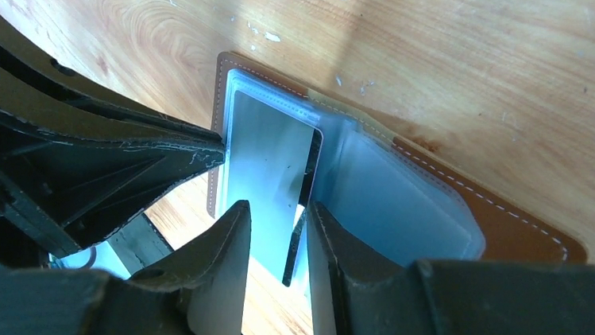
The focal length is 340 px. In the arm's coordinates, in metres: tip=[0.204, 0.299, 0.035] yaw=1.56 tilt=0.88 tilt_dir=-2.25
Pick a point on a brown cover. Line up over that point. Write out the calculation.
Brown cover: at (522, 239)
Going straight down, the gripper lands at: (285, 198)
Gap right in the picture ≈ 0.089 m
Gap up in the picture ≈ 0.014 m, after correcting for the viewing angle (in raw pixels, the point is below the landing spot)
Picture right, in the arm's axes = (cos(yaw), sin(yaw)) = (cos(1.56), sin(1.56)) = (0.011, 1.000)
Picture up, in the arm's axes = (-sin(yaw), cos(yaw)) = (-1.000, 0.011)
Move = gap right · picture right + gap up · picture up = 0.089 · (0.011, 1.000) + 0.014 · (-1.000, 0.011) = (-0.013, 0.089) m
Goal = tip + move = (0.204, 0.299) + (-0.013, 0.089) = (0.191, 0.388) m
Length of the move = √((-0.013)² + 0.089²) = 0.090 m
Lined up to begin with (within 0.02 m)? 0.090 ≥ 0.02, so no
